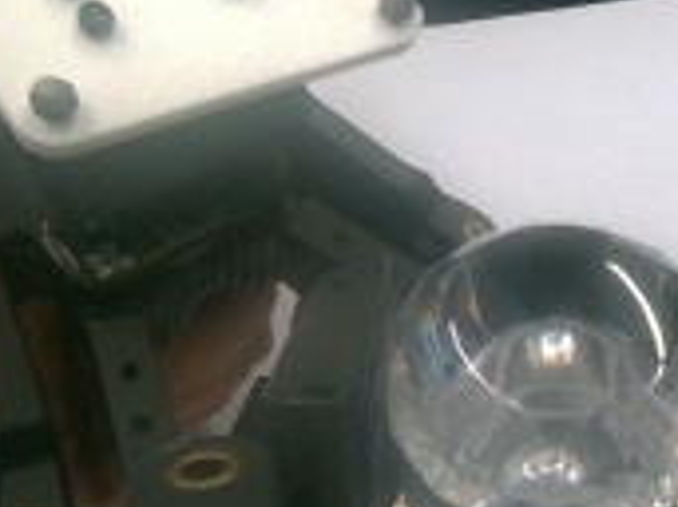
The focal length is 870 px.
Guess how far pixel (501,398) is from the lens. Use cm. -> Somewhere near 8.0 cm.
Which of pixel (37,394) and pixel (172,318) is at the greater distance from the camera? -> Pixel (172,318) is more distant.
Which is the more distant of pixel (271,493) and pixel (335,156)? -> Farther: pixel (335,156)
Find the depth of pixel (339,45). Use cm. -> It's about 12.6 cm away.
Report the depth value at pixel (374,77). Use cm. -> Roughly 47.2 cm.
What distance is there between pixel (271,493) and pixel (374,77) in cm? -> Around 41.9 cm.
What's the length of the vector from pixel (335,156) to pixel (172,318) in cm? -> The distance is about 4.6 cm.
